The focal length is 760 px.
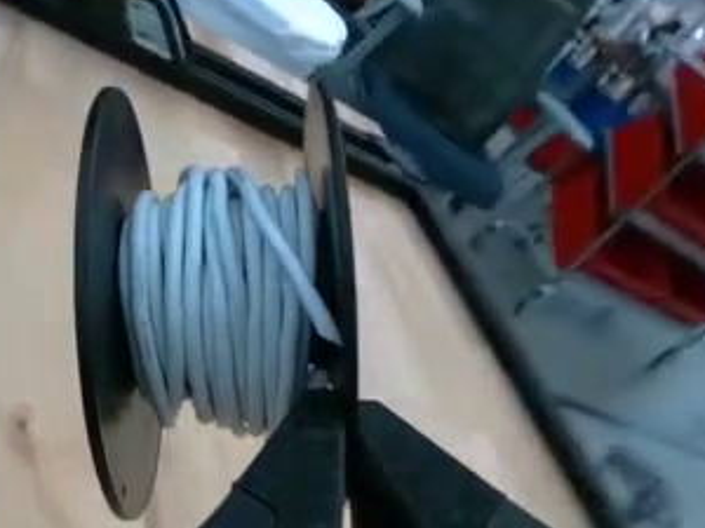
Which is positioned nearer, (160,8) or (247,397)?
(247,397)

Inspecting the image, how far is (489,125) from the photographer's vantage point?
8.355ft

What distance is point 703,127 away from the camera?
9.880 feet

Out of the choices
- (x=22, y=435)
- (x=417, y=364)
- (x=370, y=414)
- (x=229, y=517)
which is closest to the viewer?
(x=229, y=517)

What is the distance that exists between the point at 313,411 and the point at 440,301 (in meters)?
0.58

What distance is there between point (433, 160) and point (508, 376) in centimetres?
160.6

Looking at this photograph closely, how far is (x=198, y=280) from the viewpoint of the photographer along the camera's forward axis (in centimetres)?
11.5

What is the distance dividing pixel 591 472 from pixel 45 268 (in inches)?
16.30

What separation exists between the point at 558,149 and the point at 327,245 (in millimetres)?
3489

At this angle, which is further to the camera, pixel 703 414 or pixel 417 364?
pixel 703 414

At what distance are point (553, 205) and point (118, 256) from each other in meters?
3.47

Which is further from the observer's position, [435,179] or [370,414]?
[435,179]

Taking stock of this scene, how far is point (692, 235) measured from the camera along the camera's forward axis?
10.868 feet

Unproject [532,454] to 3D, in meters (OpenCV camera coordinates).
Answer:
(0.131, 0.141, 0.573)

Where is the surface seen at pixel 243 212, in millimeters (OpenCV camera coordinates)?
(-18, -8, 121)

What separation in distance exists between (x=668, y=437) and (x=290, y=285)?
3.62 metres

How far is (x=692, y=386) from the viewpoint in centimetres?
417.8

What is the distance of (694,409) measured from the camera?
3.91m

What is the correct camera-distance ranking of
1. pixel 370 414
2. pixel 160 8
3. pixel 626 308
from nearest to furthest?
pixel 370 414
pixel 160 8
pixel 626 308

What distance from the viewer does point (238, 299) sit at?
0.380ft

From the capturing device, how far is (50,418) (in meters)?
0.30

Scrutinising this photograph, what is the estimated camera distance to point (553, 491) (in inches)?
21.73

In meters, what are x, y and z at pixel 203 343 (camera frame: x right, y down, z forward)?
(-0.023, 0.012, 0.115)
